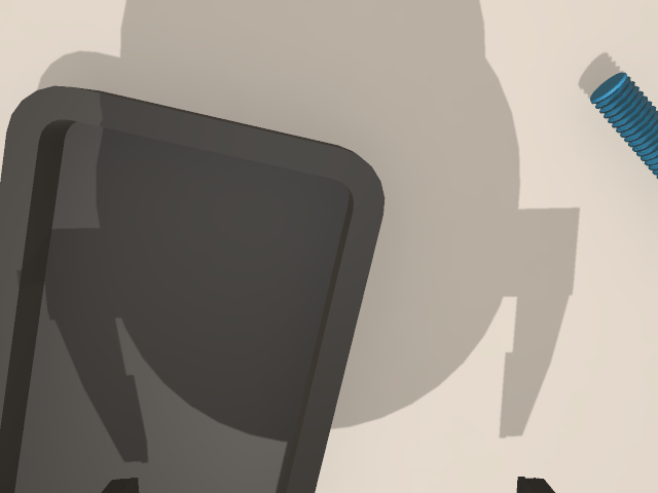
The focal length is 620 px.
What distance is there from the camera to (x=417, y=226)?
0.422ft

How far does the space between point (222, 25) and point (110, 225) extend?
0.148 ft

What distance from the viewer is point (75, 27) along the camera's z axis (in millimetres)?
118

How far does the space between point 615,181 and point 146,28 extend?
0.099 m

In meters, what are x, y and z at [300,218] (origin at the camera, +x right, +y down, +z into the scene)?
(-0.006, -0.006, 0.124)

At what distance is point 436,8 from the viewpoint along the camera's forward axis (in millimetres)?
120

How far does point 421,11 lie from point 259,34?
0.104ft

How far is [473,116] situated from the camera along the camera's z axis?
0.124m

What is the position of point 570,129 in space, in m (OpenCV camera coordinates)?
(0.049, -0.024, 0.126)

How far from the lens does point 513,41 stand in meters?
0.122

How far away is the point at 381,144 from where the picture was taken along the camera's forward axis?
0.125 m

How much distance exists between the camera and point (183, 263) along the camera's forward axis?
0.125 m

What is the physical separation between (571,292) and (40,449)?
11.9 cm

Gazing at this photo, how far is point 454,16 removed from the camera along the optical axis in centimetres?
12.0
